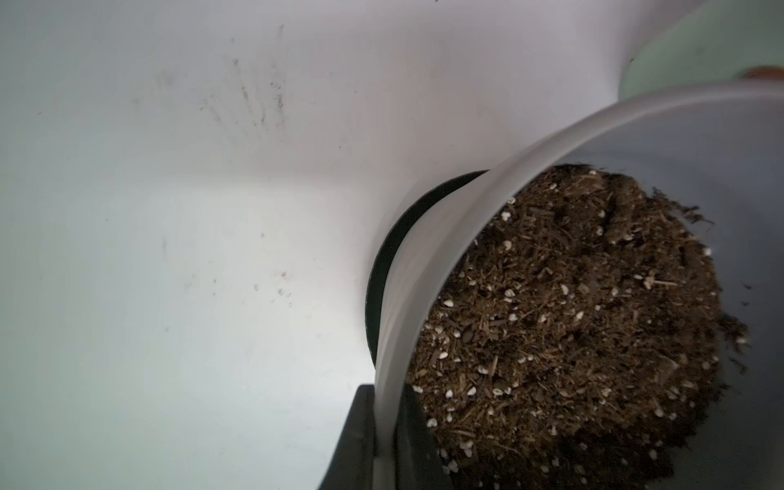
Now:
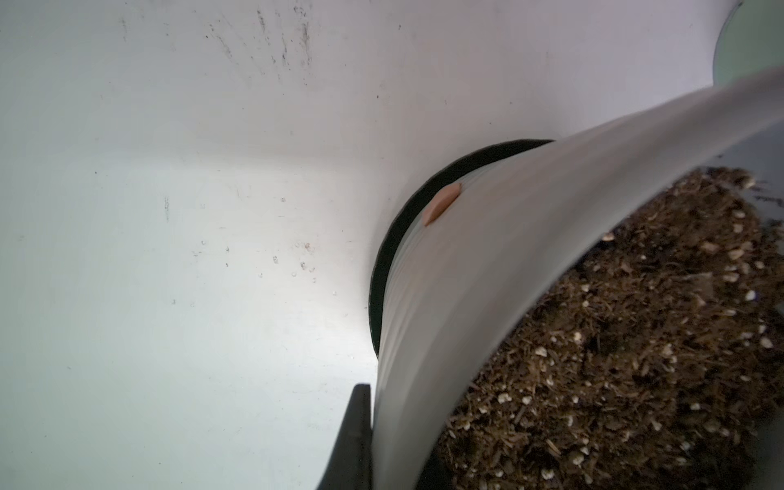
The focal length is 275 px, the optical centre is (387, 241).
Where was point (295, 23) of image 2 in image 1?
[271, 94]
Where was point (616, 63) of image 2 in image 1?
[538, 109]
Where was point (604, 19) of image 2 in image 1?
[523, 77]
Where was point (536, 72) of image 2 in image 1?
[471, 120]
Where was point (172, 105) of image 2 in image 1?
[172, 162]
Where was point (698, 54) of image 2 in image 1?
[606, 98]
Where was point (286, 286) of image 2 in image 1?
[265, 311]
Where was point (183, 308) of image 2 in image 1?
[174, 334]
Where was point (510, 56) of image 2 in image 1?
[448, 109]
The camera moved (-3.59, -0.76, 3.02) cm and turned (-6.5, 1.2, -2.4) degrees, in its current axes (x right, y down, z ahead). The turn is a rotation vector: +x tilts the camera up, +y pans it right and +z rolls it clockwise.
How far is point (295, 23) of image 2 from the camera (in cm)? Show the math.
In image 1: (271, 94)
Lens distortion: small, but non-square pixels can throw off triangulation
Estimated depth ≈ 19.3 cm
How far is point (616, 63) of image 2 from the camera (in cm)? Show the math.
In image 1: (538, 109)
Lens distortion: small, but non-square pixels can throw off triangulation
Estimated depth ≈ 20.3 cm
